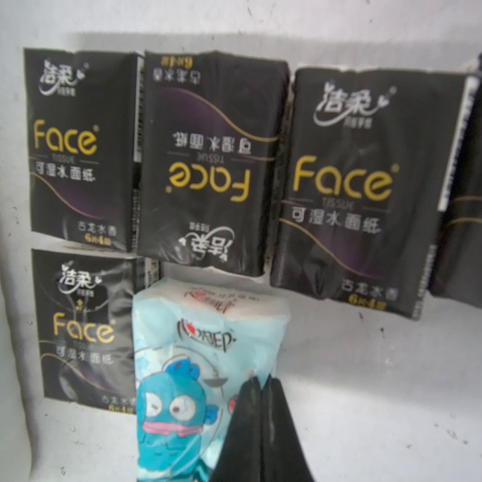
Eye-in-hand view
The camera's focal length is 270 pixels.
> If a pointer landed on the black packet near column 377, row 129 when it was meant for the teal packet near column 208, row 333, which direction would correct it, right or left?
left
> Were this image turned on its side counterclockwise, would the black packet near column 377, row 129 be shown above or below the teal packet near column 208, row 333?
above
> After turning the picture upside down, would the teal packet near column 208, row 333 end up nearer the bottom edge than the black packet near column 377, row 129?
no
